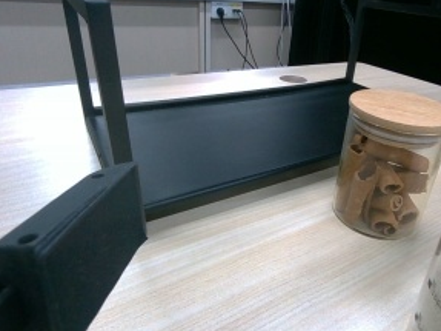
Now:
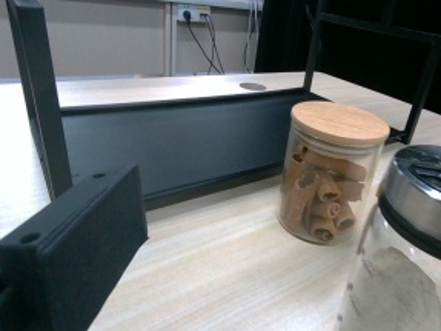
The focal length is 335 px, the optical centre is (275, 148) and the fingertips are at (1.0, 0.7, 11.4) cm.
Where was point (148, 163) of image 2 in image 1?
[198, 158]
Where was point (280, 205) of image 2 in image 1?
[336, 198]
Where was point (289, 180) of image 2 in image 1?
[347, 172]
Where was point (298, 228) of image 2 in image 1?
[357, 222]
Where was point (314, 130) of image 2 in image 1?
[375, 117]
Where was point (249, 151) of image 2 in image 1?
[299, 144]
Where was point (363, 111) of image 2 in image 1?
[425, 98]
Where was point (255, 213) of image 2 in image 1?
[310, 206]
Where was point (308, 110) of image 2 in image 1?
[366, 98]
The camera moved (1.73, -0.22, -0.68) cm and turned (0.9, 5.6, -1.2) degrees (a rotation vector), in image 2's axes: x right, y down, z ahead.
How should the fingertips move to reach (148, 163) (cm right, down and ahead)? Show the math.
In image 1: (198, 158)
Lens distortion: small, but the parallax is too slight for a reliable depth
Depth ≈ 30.7 cm
Right of the camera = (x - centre x) · depth / focal length = (148 - 275) · 30.7 / 335 = -11.6 cm
Down from the camera = (y - centre y) · depth / focal length = (163 - 148) · 30.7 / 335 = 1.4 cm
From the fingertips = (right, down, depth) - fingertips = (-11.6, 1.4, 30.7) - (1.0, 0.7, 11.4) = (-12.6, 0.7, 19.3) cm
Between the fingers? no
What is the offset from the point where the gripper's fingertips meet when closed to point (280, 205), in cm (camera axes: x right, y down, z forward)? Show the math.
In image 1: (336, 198)
Lens distortion: small
With the camera's turn undone = (336, 198) rotated by (-0.9, -5.6, 1.2) degrees = (302, 204)
Shift in x = 302 - 280 = 22 px
Pixels from centre = 302 - 275 = 27 px
Depth = (focal length · move right - pixels from centre · move ahead) / shift = (335 · 1.73 - 27 · (-0.68)) / 22 = (579.55 - (-18.36)) / 22 = 597.91 / 22 = 27.2 cm
Right of the camera = (x - centre x) · depth / focal length = (280 - 275) · 27.2 / 335 = 0.4 cm
Down from the camera = (y - centre y) · depth / focal length = (205 - 148) · 27.2 / 335 = 4.6 cm
From the fingertips = (right, down, depth) - fingertips = (0.4, 4.6, 27.2) - (1.0, 0.7, 11.4) = (-0.6, 3.9, 15.8) cm
Between the fingers? no
